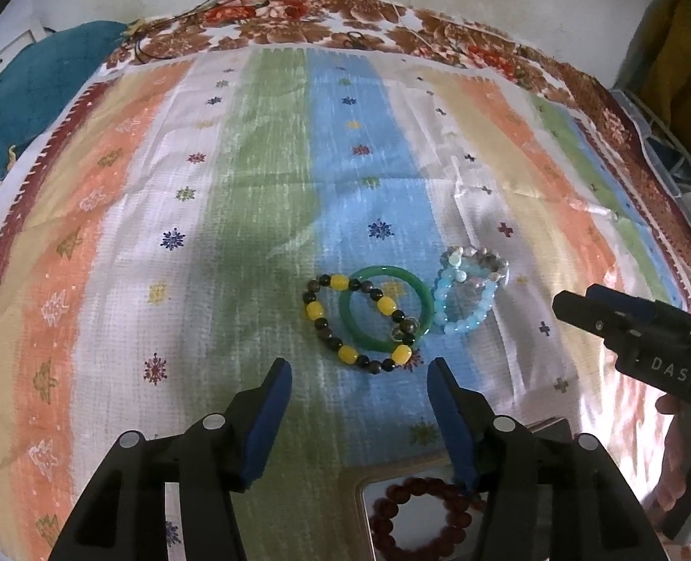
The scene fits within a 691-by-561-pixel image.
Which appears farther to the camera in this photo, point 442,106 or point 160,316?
point 442,106

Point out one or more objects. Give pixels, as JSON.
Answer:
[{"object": "teal cloth", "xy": [33, 114]}, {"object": "floral blanket", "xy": [354, 20]}, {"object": "yellow-and-dark bead bracelet", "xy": [327, 318]}, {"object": "light blue bead bracelet", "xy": [461, 328]}, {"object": "green bangle", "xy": [354, 295]}, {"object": "shell bracelet", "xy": [481, 259]}]

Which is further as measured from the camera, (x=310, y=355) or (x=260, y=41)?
(x=260, y=41)

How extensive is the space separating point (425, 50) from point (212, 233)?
2.138 feet

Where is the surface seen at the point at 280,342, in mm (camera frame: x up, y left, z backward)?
(-44, 47, -210)

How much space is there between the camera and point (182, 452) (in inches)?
2.35

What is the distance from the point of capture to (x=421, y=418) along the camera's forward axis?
0.20 meters

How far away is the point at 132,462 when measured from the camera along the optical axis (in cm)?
5.4

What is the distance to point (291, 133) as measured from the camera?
0.33m

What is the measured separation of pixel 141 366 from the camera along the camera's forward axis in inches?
7.04

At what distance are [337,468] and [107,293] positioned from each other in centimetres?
22.9

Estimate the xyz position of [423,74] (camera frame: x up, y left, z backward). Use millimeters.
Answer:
(399, -144, -472)

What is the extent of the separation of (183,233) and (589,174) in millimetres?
694

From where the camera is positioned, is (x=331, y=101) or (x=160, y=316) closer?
(x=160, y=316)

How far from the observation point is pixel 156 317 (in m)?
0.20

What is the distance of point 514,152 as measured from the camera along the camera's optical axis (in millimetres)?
385

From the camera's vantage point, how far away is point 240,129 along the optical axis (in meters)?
0.32

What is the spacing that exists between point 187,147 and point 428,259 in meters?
0.30
